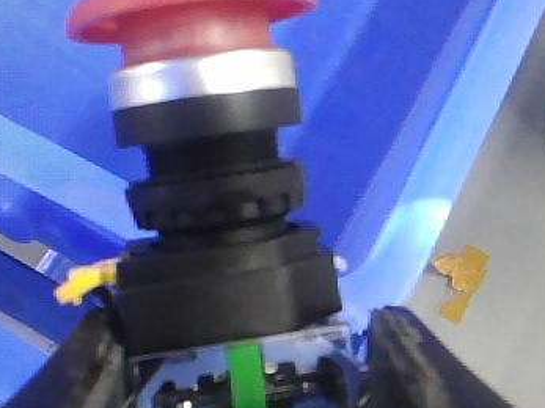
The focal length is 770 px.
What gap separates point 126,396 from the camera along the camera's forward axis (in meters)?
0.117

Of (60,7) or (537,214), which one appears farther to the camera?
(537,214)

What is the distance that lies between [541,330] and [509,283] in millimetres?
87

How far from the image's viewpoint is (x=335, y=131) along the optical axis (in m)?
0.421

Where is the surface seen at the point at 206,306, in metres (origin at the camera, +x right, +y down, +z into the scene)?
(-0.010, 0.015, 0.113)

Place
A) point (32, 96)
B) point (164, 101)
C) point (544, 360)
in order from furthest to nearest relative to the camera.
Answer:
point (544, 360)
point (32, 96)
point (164, 101)

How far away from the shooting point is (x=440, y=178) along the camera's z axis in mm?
236

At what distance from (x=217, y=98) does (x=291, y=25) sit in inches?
13.44

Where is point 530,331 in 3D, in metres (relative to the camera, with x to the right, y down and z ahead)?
(0.410, 0.204, 1.265)

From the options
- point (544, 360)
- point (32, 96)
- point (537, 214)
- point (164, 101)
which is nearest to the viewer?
point (164, 101)

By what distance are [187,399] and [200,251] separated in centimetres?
2.3

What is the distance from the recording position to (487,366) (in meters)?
1.240

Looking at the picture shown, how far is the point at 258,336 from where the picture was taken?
115 mm

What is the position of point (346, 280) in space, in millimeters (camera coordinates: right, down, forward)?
(21, 22, 222)

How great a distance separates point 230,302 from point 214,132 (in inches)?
0.98

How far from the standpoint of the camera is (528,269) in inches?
51.48

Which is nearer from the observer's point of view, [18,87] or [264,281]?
[264,281]

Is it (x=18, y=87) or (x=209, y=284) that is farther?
(x=18, y=87)

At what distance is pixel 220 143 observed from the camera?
115 millimetres

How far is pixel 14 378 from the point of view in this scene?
215mm

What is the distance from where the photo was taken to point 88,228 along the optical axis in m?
0.226

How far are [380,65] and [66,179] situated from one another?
0.832 feet
